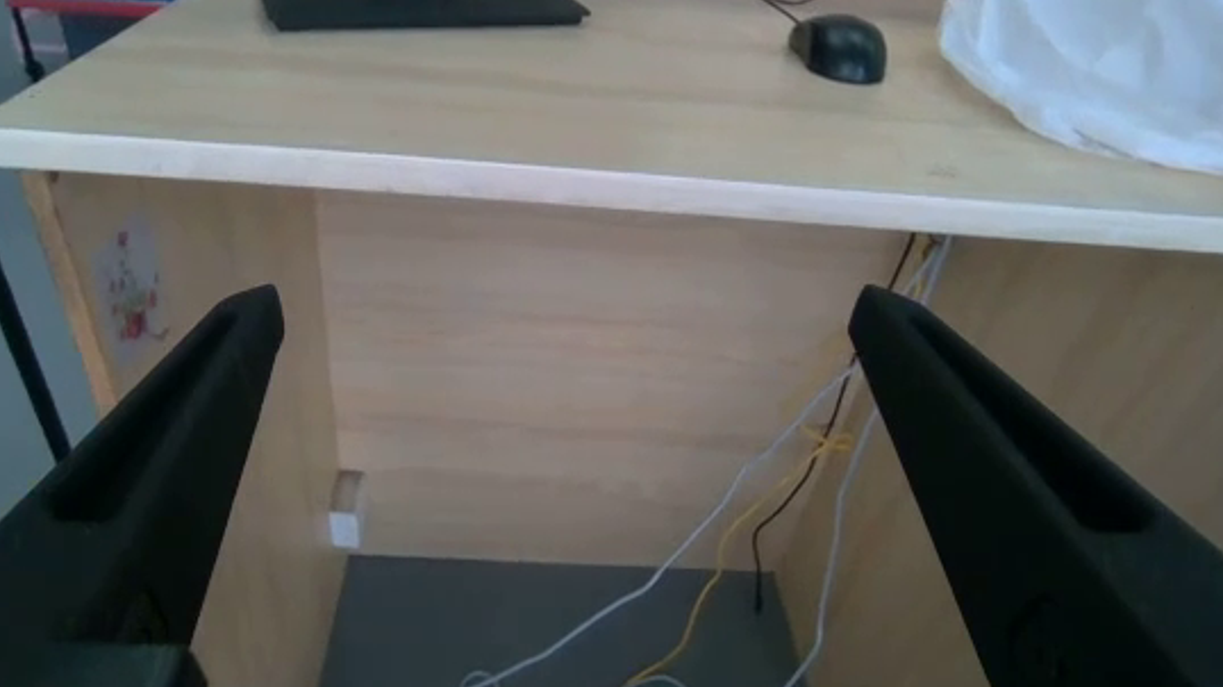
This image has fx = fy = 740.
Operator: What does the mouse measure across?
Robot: Approx. 6.0 centimeters
